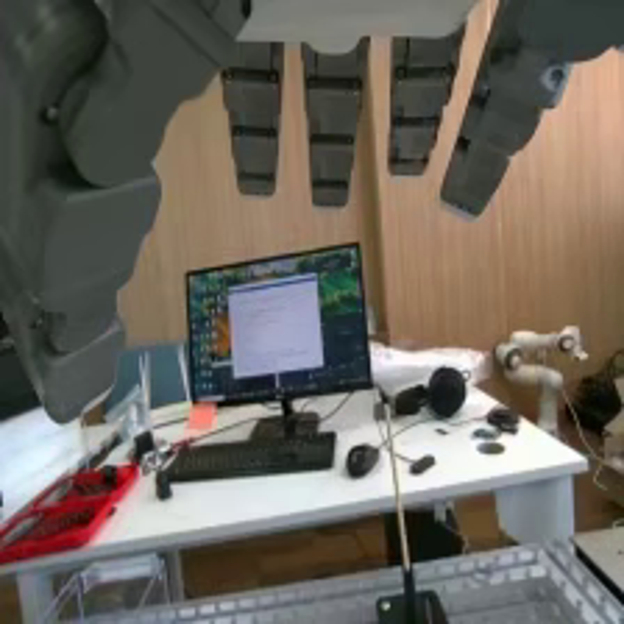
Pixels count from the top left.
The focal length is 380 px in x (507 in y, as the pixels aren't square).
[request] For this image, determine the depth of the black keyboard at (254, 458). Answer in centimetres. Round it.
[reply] It's roughly 95 cm from the lens.
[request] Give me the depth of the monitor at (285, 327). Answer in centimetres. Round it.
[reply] It's roughly 111 cm from the lens.
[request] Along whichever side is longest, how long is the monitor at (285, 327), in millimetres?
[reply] Roughly 518 mm.
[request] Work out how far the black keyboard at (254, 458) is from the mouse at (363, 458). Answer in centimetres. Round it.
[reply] Close to 28 cm.
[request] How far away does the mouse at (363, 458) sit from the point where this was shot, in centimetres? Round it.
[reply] It's roughly 84 cm from the lens.
